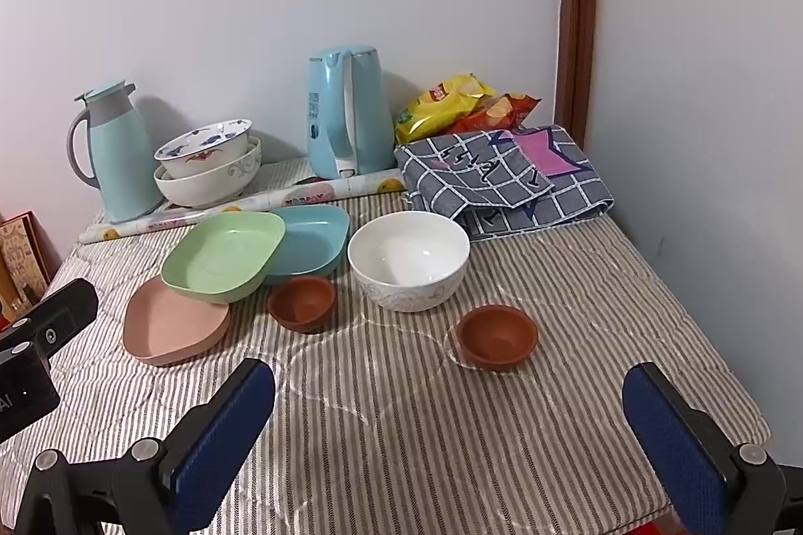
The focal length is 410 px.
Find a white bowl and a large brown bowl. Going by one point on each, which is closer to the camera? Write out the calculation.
White bowl: pixel (406, 259), depth ≈ 45.6 cm
Large brown bowl: pixel (498, 337), depth ≈ 38.2 cm
Depths: 38.2 < 45.6
Closer to the camera: large brown bowl
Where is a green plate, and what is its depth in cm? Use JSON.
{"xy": [221, 262], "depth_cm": 43.1}
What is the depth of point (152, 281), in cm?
41.4
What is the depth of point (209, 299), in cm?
36.6
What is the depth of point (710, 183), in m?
0.48
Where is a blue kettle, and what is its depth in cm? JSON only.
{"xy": [350, 121], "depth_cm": 57.1}
